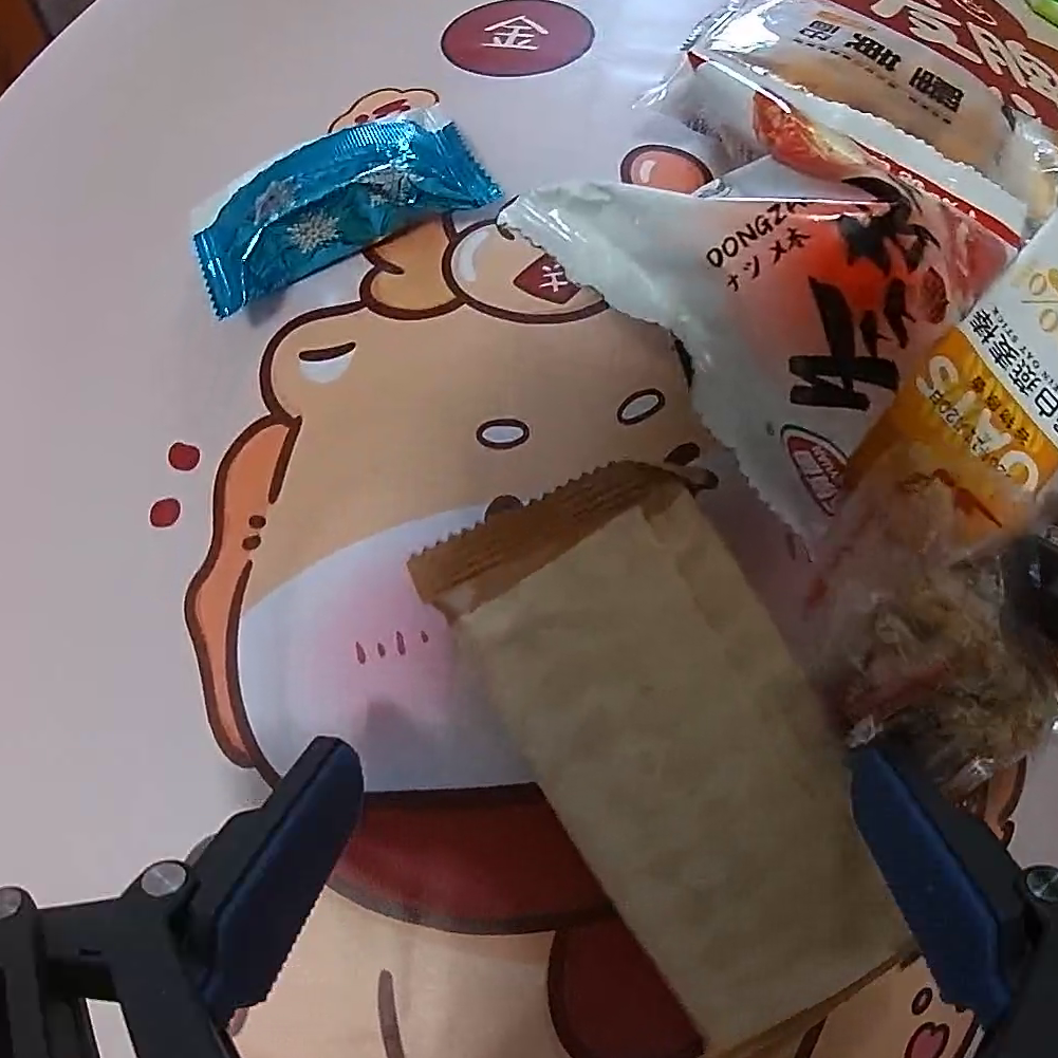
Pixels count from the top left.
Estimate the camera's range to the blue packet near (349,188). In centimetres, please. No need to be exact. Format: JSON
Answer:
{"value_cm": 13}
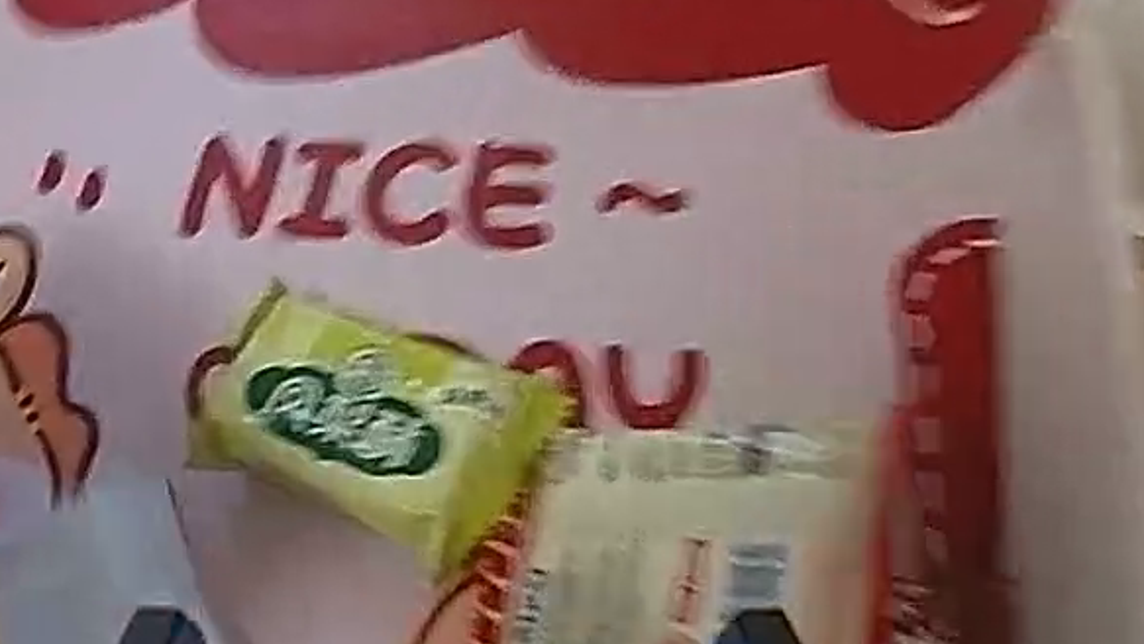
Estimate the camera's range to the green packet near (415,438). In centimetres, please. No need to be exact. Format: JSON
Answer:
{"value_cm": 24}
